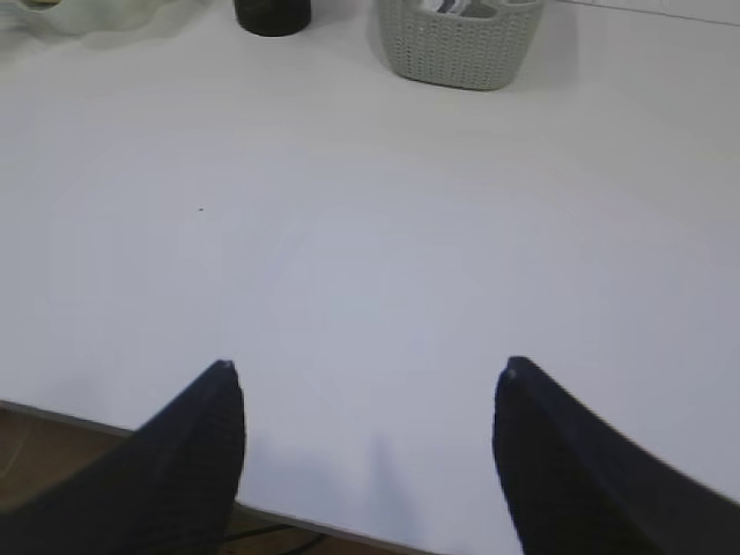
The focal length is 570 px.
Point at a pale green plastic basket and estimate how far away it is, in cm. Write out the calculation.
Location: (441, 49)
Opposite edges: (384, 45), (528, 45)
Size in pixels = 528 − 384 = 144 px
True size ≈ 13.0 cm
Distance = focal length × true size / size in pixels = 570 × 13.0 / 144 = 51.5 cm
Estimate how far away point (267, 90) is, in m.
0.528
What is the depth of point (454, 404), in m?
0.344
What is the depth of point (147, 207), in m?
0.433
